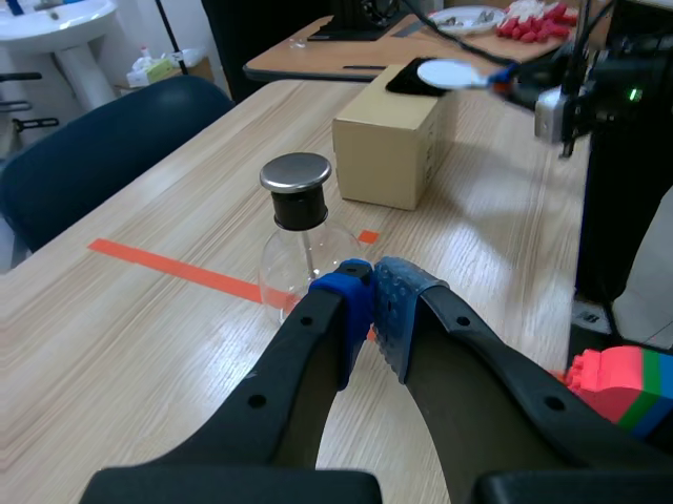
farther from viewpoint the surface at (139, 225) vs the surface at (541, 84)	The surface at (139, 225)
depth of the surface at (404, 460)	28 centimetres
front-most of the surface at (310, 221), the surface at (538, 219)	The surface at (310, 221)
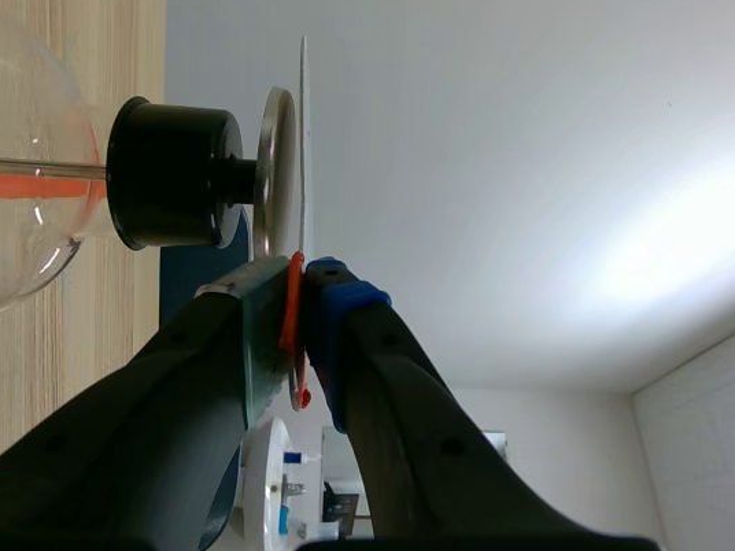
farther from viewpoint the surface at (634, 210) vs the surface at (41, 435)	The surface at (634, 210)
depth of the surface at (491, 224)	164 centimetres
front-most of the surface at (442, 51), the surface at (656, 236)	The surface at (442, 51)
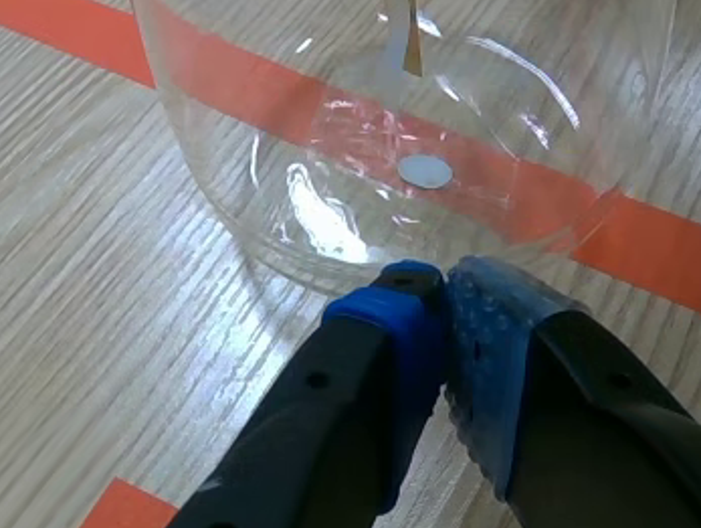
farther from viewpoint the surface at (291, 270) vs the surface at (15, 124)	The surface at (15, 124)
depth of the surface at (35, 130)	20 centimetres
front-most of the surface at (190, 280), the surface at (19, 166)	The surface at (190, 280)
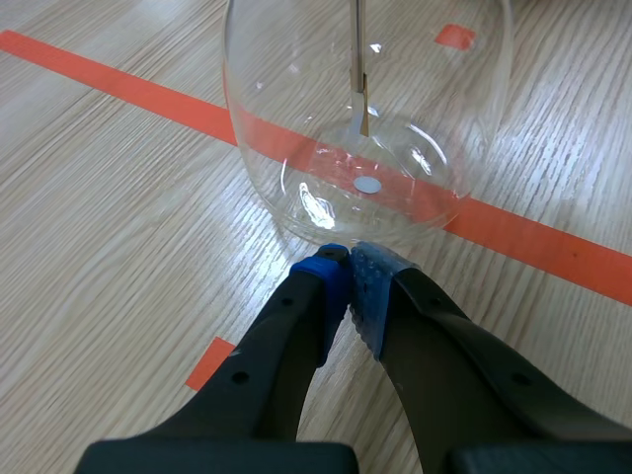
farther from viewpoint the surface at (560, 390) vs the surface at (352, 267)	The surface at (352, 267)
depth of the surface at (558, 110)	18 centimetres
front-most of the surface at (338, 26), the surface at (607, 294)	The surface at (607, 294)
